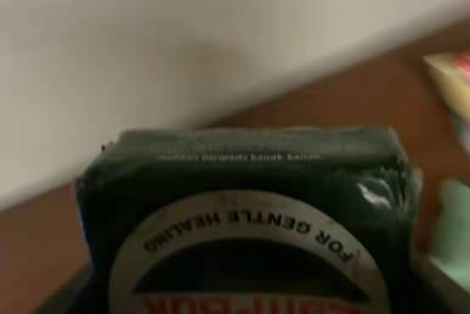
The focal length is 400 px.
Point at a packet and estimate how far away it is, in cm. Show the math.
Location: (249, 222)
Edges: (88, 242), (408, 242)
Apparent size = 408 - 88 = 320 px
Real size ~ 5.8 cm
Depth = focal length * real size / apparent size = 400 * 5.8 / 320 = 7.2 cm
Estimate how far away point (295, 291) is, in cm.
7.2
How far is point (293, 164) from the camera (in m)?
0.07
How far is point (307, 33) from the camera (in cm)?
28.6
